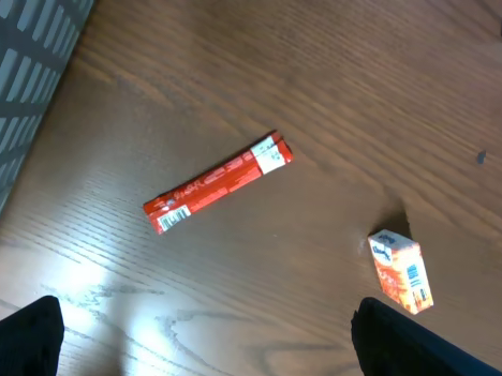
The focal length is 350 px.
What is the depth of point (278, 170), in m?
0.36
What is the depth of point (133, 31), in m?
0.33
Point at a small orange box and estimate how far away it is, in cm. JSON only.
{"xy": [400, 271], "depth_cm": 34.5}
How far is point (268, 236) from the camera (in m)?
0.38
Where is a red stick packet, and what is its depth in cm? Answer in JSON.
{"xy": [217, 183], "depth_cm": 35.0}
